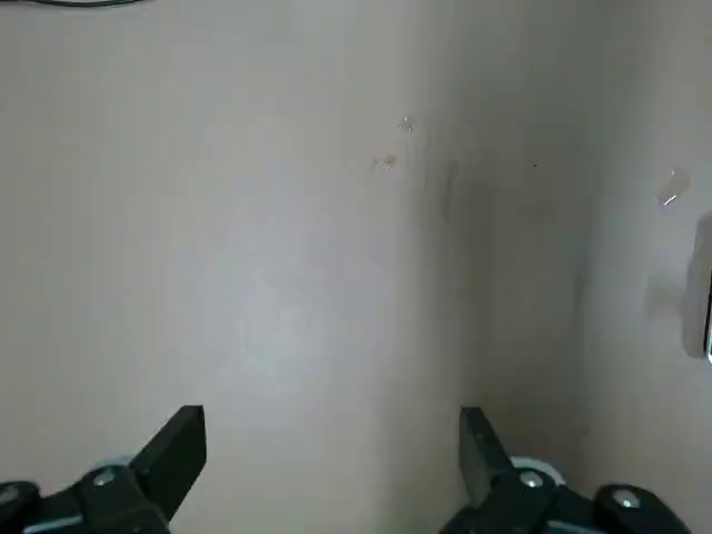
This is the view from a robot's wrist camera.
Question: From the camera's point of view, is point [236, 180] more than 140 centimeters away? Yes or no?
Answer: No

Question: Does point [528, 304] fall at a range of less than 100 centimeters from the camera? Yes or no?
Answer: Yes

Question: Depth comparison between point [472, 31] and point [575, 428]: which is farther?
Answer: Point [575, 428], it's more distant.

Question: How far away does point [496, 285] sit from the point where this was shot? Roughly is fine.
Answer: About 60 centimeters.

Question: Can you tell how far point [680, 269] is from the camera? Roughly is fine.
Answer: It's roughly 59 centimeters from the lens.

